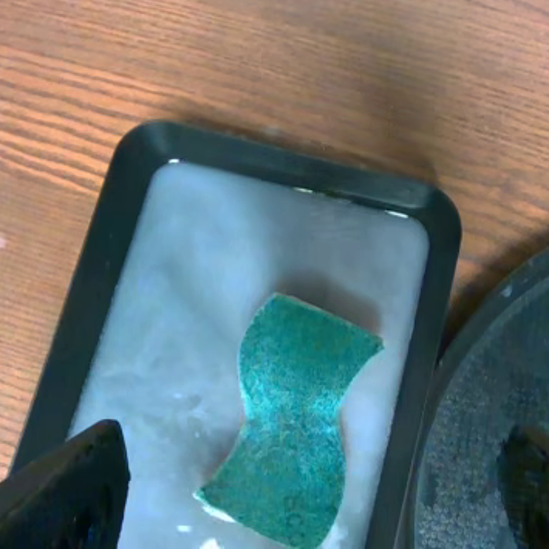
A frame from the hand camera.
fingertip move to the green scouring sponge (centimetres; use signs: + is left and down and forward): 1.9, 13.1, 10.3
